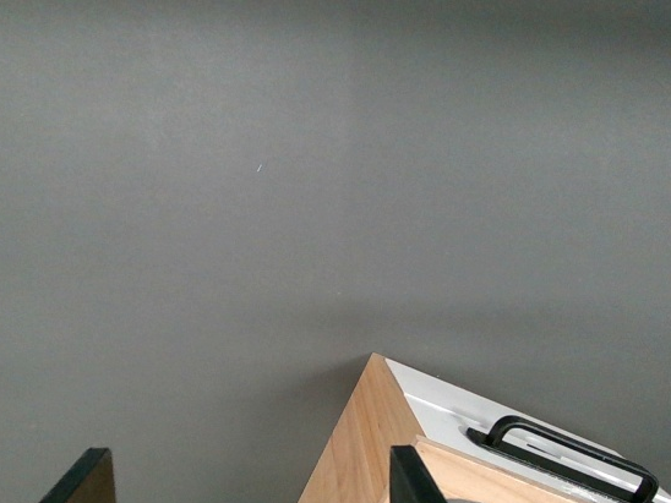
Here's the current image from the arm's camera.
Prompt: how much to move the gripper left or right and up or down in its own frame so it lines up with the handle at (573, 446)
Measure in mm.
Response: 272 millimetres right; 93 millimetres down

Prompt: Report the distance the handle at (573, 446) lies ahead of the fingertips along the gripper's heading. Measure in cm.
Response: 25.3 centimetres

